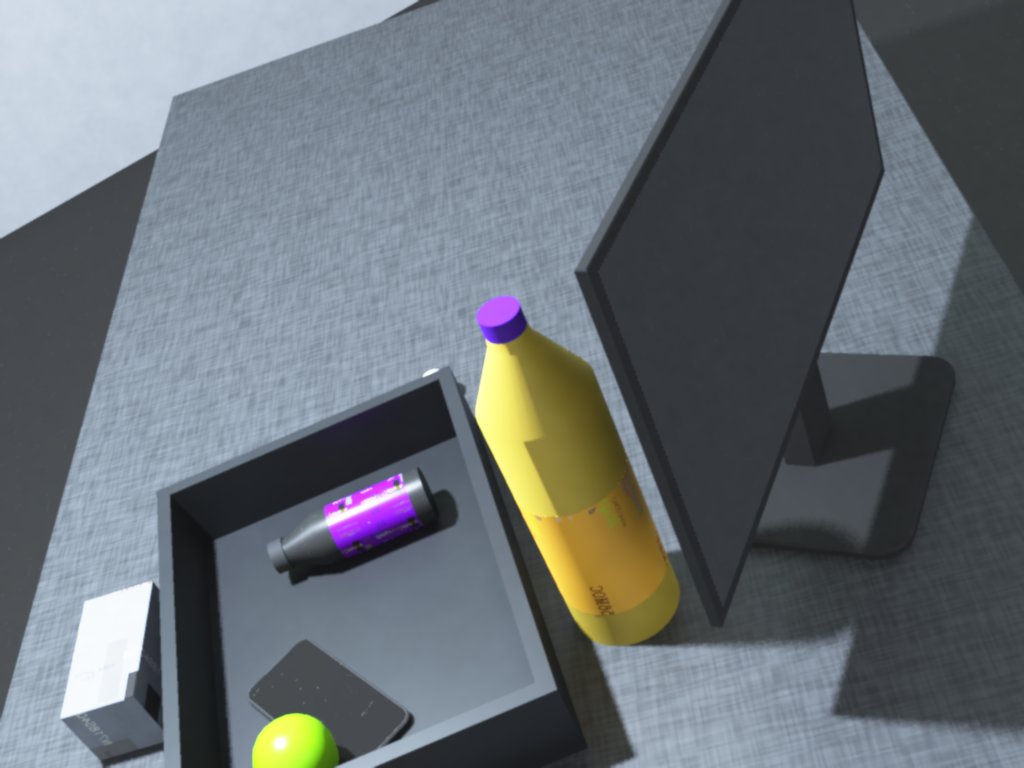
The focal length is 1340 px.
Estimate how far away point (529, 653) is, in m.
0.974
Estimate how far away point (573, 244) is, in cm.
146.5
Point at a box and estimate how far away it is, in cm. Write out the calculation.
Position in the image: (117, 673)
Edge pixels: (108, 594), (112, 756)
Size in the image = √((112 − 108)² + (756 − 594)²) = 162 px
Actual size ≈ 14.0 cm
Depth = focal length × actual size / size in the image = 1340 × 14.0 / 162 = 115.8 cm
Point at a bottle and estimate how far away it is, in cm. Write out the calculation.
Position in the image: (573, 480)
Edge pixels: (512, 492), (623, 447)
Size in the image = √((623 − 512)² + (492 − 447)²) = 120 px
Actual size ≈ 8.5 cm
Depth = focal length × actual size / size in the image = 1340 × 8.5 / 120 = 94.9 cm
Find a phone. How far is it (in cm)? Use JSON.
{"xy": [330, 700], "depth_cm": 108.9}
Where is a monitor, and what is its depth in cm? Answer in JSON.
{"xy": [757, 303], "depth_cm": 93.7}
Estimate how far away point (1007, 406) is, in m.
1.094
